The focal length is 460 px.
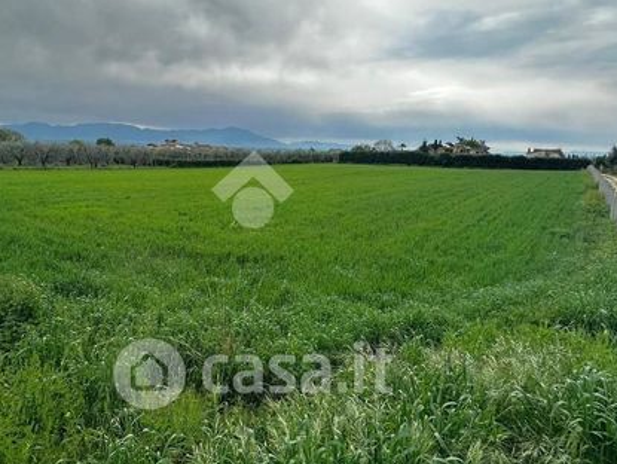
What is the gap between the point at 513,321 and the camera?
6.11 meters

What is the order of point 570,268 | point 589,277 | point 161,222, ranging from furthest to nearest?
point 161,222
point 570,268
point 589,277

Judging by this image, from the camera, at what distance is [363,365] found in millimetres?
4422

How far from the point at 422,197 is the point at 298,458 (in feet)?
71.9

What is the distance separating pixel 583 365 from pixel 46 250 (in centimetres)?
903

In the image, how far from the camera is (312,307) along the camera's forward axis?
645cm

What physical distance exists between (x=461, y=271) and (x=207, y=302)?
5171mm

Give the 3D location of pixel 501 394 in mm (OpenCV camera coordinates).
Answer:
(1299, 1099, 3466)

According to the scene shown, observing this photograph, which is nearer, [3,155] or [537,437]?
[537,437]

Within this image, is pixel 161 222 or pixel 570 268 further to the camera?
pixel 161 222

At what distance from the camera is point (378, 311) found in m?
6.46

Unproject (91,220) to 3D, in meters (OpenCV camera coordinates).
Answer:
(-6.43, -0.32, 12.97)

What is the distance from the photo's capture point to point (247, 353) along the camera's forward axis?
188 inches

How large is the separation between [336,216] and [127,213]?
707 centimetres

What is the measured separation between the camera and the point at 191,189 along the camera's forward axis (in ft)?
79.9

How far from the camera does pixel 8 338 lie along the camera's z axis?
458cm

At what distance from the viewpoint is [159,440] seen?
3.14 metres

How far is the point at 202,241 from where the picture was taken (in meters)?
10.6

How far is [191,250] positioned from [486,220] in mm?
10577

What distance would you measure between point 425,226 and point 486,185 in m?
21.6

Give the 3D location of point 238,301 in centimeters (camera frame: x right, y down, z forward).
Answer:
(-102, 98, 662)

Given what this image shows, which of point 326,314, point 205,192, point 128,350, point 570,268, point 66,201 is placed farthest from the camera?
point 205,192

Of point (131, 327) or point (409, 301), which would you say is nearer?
point (131, 327)
